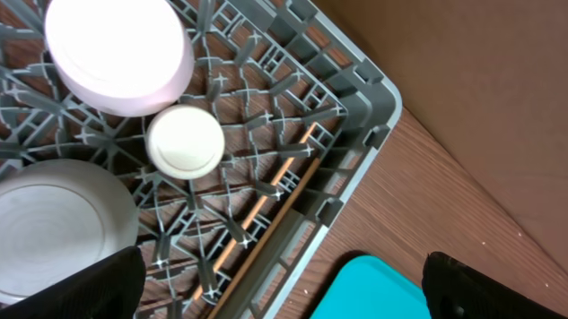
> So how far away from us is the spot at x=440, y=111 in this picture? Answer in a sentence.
It's roughly 37.9 cm from the lens.
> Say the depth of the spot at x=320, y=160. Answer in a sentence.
I'd say 37.3 cm.
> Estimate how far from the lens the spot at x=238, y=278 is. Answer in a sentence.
That's 33.1 cm.
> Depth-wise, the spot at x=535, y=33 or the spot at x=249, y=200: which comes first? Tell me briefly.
The spot at x=535, y=33, by the look of it.
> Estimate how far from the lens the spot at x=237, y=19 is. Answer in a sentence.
The spot at x=237, y=19 sits about 33.9 cm away.
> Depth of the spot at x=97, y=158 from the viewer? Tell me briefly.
Around 29.3 cm.
